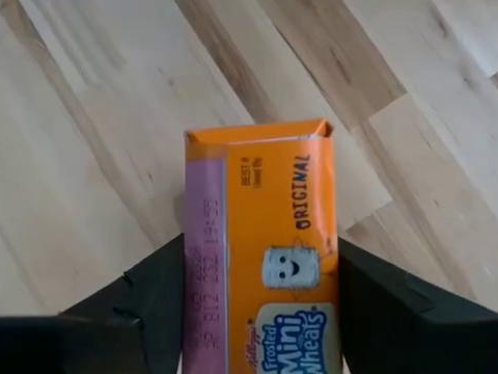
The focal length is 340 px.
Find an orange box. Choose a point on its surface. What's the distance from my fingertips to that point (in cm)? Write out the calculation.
Where the fingertips would meet: at (260, 245), depth ~ 10.9 cm
Orange box: at (260, 254), depth ~ 8.1 cm
Forward = object depth - fingertip depth = 8.1 - 10.9 = -2.8 cm
Right of the fingertips ~ -0.3 cm
Down from the fingertips ~ -0.3 cm
Distance = sqrt(forward**2 + right**2 + down**2) = sqrt((-2.8)**2 + (-0.3)**2 + (-0.3)**2) = 2.8 cm
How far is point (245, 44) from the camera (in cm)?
21.5
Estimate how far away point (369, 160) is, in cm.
20.5
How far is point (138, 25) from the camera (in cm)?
22.2
